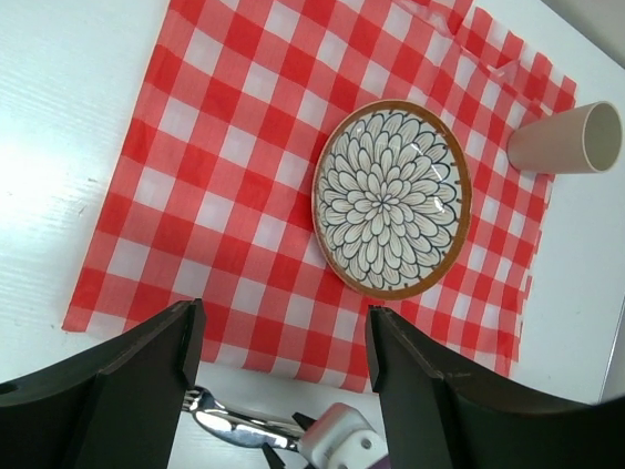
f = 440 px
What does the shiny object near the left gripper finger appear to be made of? The shiny object appears to be made of metal.
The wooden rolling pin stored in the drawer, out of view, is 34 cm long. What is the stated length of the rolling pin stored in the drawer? The rolling pin is stated to be 34 cm long.
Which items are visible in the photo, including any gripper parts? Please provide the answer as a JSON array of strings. ["checked cloth", "round patterned dish", "beige cup", "shiny utensil", "small pale grey object", "white table", "black gripper fingers"]
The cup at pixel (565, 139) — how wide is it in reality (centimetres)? 7.1 cm.
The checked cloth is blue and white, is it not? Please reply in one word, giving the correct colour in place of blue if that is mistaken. Red
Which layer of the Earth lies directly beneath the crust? The mantle
